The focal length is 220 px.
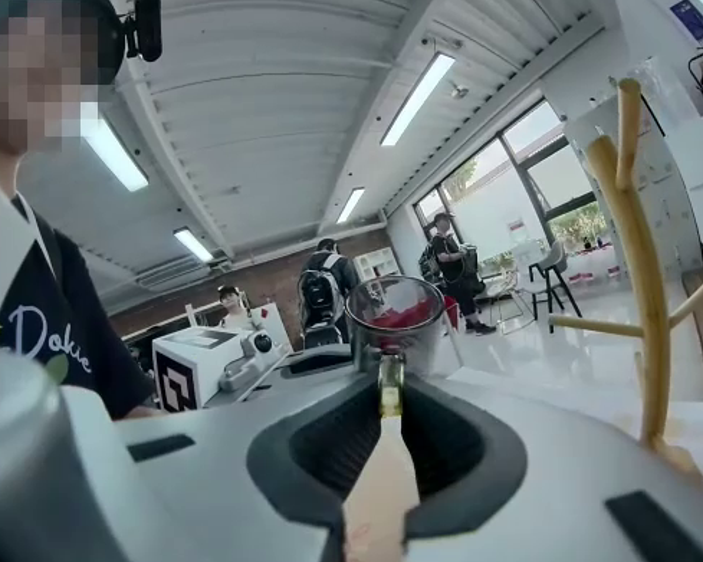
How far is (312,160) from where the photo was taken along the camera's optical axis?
266.9 centimetres

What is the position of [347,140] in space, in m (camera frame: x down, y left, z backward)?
(-1.730, 0.103, -2.396)

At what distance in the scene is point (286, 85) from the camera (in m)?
1.478

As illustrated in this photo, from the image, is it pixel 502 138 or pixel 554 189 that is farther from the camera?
pixel 502 138

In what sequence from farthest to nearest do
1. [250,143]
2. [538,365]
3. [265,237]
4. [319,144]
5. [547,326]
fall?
[265,237], [319,144], [250,143], [547,326], [538,365]

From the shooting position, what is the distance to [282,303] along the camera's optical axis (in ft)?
15.639

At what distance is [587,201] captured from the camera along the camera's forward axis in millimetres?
1707

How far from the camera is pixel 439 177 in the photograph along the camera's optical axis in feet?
12.397

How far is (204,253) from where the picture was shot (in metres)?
3.211

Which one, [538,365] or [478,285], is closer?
[538,365]

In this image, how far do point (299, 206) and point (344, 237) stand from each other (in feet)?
4.826

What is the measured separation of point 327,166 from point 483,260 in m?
3.313

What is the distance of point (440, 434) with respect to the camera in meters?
0.076

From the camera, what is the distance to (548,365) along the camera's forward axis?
1230 millimetres

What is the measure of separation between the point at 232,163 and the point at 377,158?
209.7 centimetres

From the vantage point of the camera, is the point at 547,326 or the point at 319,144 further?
the point at 319,144

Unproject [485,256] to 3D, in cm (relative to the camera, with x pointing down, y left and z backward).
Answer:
(-45.9, -255.7, -365.1)

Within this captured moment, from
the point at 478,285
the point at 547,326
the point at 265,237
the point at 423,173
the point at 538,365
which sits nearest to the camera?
the point at 538,365

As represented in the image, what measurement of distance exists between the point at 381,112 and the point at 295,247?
3372 mm

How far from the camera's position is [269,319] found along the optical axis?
4.197 meters

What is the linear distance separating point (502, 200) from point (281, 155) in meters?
3.425

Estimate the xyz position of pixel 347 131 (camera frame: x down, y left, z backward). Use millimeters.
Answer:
(-1794, 107, -2307)

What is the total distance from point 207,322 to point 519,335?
5.317 m
